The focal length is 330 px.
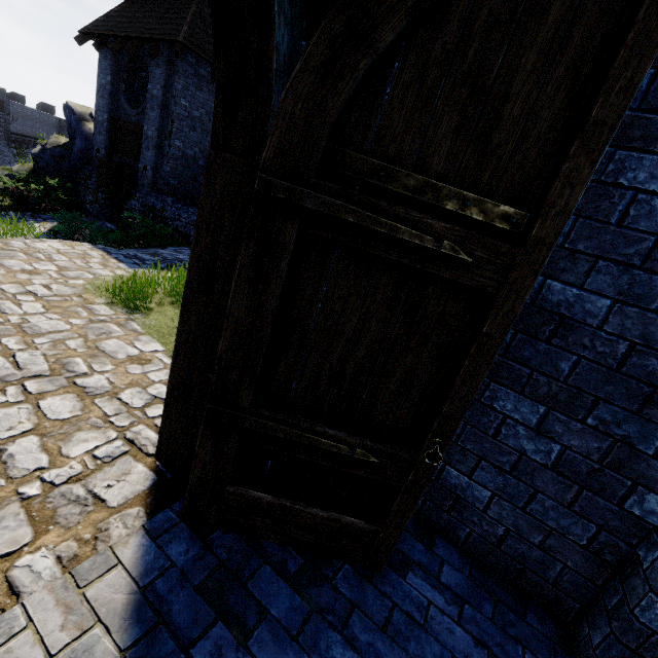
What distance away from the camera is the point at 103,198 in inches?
612

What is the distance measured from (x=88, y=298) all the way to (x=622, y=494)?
5.96m

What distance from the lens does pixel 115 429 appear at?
8.63 feet

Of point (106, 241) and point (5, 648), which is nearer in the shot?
point (5, 648)

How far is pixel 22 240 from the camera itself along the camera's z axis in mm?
5852

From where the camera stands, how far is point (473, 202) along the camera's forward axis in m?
1.47

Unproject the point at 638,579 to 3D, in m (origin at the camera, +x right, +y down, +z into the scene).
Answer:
(1.78, 1.44, 1.89)

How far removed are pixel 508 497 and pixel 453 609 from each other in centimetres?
80

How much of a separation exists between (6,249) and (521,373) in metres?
7.28

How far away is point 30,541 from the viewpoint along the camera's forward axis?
1.77m

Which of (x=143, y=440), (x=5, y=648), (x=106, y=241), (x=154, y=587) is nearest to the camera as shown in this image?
(x=5, y=648)

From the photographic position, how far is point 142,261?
6.81 meters

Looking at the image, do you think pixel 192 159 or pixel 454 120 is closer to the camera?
pixel 454 120

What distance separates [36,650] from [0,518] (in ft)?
2.55

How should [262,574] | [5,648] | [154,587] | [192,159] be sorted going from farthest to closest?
1. [192,159]
2. [262,574]
3. [154,587]
4. [5,648]

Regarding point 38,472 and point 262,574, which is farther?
point 38,472

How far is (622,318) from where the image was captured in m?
1.89

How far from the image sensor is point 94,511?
79.0 inches

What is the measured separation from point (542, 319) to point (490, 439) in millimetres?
904

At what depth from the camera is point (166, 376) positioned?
3465 mm

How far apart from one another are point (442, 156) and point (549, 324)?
1311 mm

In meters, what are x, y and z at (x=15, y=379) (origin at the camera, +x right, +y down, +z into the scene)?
(-2.66, 0.43, 2.79)

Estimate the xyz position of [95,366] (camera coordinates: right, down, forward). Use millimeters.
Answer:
(-2327, 373, 3273)
